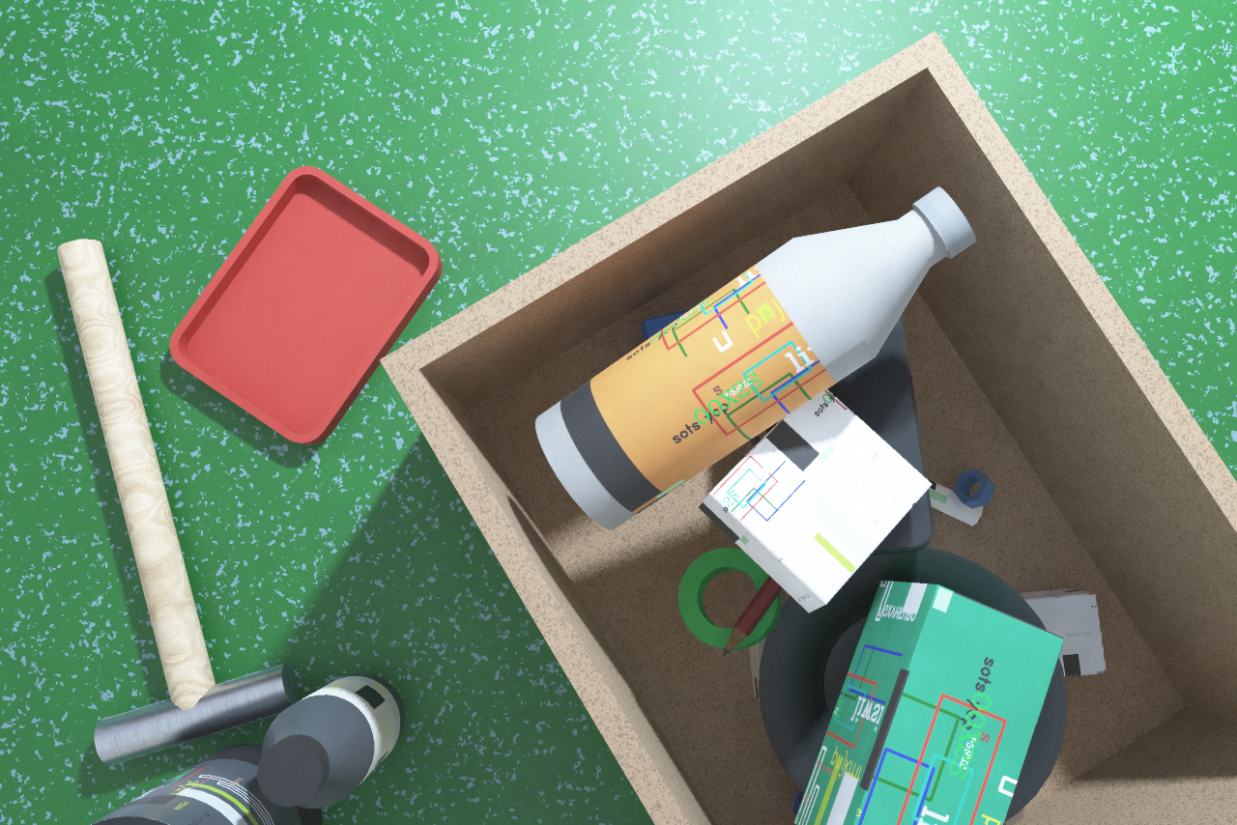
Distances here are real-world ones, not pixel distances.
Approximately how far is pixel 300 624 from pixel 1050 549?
0.453 metres

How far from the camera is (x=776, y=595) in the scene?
537 millimetres

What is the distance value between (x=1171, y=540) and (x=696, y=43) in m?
0.402

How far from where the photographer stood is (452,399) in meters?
0.564

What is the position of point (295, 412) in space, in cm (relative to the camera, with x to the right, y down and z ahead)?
(-19.7, 0.0, 63.9)

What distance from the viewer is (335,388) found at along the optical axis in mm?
641

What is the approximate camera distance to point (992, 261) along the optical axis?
0.538 metres

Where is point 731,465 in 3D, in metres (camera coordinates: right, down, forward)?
(0.068, 0.032, 0.637)

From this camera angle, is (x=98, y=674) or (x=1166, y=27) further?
(x=1166, y=27)

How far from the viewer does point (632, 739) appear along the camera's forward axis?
0.457 metres

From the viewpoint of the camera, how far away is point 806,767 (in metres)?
0.555

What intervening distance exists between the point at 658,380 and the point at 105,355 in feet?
1.159

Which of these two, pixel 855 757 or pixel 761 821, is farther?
pixel 761 821

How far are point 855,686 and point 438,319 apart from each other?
0.327 meters

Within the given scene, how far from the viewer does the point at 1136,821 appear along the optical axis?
0.538 metres

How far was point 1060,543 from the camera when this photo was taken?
2.079 feet

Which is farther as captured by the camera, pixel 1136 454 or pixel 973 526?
pixel 973 526

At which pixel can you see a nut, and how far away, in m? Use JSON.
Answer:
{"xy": [966, 485], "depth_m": 0.620}
